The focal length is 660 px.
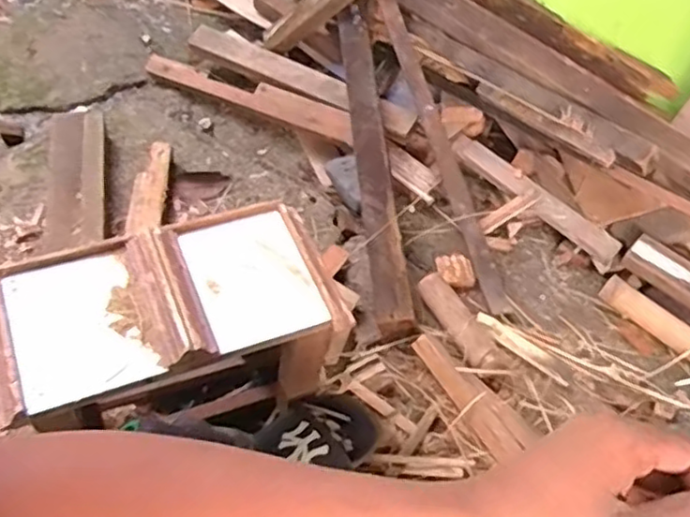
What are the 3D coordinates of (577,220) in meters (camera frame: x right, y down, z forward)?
(0.425, -0.069, 1.204)

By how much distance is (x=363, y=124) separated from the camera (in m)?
1.230

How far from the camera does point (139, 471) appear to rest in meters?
0.336

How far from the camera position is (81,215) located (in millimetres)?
1131

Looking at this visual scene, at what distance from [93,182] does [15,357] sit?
0.556 m

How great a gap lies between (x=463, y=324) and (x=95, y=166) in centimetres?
71.1

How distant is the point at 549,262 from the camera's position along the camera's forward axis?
3.978ft

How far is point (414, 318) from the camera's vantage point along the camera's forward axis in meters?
1.065

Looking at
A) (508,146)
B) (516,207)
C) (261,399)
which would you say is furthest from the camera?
(508,146)

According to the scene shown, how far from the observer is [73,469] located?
12.99 inches

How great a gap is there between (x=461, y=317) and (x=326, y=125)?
528mm

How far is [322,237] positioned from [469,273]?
27.0 cm

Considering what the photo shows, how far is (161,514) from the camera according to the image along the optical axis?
325mm

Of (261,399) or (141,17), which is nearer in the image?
(261,399)

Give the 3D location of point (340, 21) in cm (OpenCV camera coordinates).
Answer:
(-0.9, -49.5, 137.4)

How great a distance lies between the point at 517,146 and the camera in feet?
4.397

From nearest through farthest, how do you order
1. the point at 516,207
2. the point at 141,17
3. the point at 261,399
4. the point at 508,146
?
the point at 261,399 → the point at 516,207 → the point at 508,146 → the point at 141,17

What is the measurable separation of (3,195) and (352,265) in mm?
656

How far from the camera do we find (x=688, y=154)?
3.709 feet

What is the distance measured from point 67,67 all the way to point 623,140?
117.7 centimetres

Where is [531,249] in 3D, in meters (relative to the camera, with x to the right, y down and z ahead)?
(0.345, -0.017, 1.223)

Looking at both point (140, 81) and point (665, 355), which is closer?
point (665, 355)

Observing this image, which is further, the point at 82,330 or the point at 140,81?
the point at 140,81
